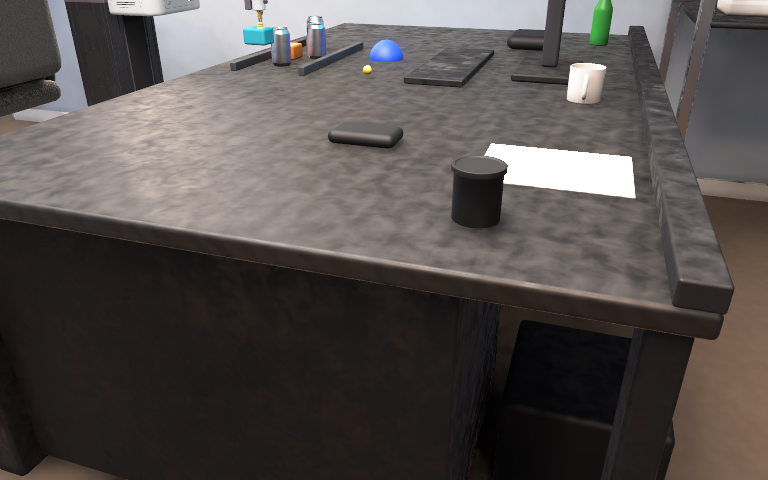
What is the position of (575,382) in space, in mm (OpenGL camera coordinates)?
(430, -320, -1359)

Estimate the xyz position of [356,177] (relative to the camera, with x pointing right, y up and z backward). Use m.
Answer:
(-0.051, 0.115, -1.112)

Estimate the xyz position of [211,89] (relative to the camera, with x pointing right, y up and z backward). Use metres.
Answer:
(-0.500, 0.436, -1.753)

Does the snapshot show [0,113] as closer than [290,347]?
No

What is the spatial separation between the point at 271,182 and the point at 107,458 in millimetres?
808

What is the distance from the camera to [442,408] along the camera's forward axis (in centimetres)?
100.7

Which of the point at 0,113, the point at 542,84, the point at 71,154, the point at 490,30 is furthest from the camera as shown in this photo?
the point at 490,30

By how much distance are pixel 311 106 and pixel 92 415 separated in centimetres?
89.8

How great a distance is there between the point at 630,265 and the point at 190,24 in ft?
10.969

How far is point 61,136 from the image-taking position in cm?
134.3

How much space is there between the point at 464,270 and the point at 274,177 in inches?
18.27

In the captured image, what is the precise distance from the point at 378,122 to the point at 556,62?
0.767 m

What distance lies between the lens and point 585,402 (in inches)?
51.20

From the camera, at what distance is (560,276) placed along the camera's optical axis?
31.00 inches

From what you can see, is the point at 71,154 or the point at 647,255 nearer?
the point at 647,255

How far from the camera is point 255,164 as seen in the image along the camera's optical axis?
46.30 inches

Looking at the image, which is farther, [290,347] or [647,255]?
[290,347]

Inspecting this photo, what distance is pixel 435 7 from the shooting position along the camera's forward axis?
3.050 metres

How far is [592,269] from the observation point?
0.804 m

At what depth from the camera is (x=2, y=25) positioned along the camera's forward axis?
7.840 feet

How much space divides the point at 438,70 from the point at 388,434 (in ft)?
3.946

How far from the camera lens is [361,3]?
3160 mm

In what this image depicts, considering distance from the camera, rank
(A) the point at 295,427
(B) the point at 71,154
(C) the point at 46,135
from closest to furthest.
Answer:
(A) the point at 295,427 < (B) the point at 71,154 < (C) the point at 46,135
